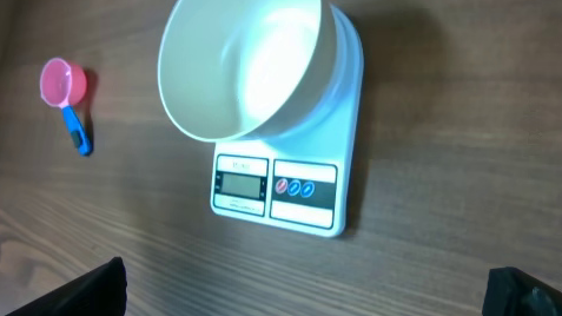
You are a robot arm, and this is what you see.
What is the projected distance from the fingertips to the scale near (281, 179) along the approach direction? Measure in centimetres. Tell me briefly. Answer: Approximately 23.6cm.
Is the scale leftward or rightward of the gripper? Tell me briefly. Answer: The answer is left.
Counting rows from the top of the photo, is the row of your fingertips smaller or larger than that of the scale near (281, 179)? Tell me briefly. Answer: The row number is larger for the fingertips.
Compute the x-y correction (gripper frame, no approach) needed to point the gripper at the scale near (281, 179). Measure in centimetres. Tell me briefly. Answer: It's 3.0cm left and 10.5cm down in the gripper's frame.
